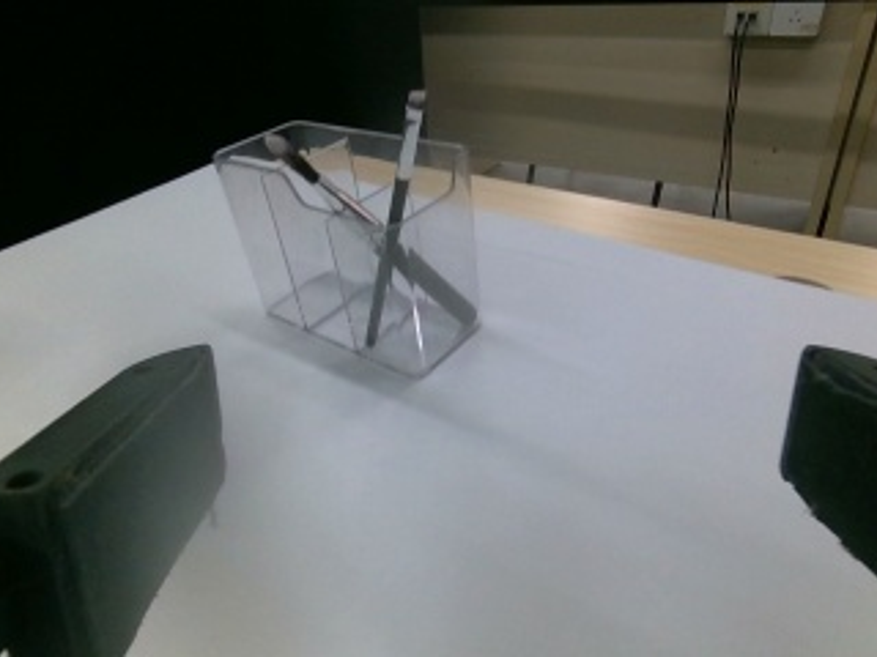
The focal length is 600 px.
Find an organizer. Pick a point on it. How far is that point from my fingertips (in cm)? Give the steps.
Where the fingertips would meet: pixel (495, 361), depth ≈ 11.2 cm
Organizer: pixel (363, 280), depth ≈ 27.8 cm
Ahead = object depth - fingertip depth = 27.8 - 11.2 = 16.6 cm
Right of the fingertips ≈ -4.9 cm
Down from the fingertips ≈ -2.8 cm
Straight-line distance = sqrt(ahead^2 + right^2 + down^2) = sqrt(16.6^2 + (-4.9)^2 + (-2.8)^2) = 17.5 cm
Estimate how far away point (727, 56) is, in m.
1.229
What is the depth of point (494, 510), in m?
0.231
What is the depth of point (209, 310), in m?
0.374
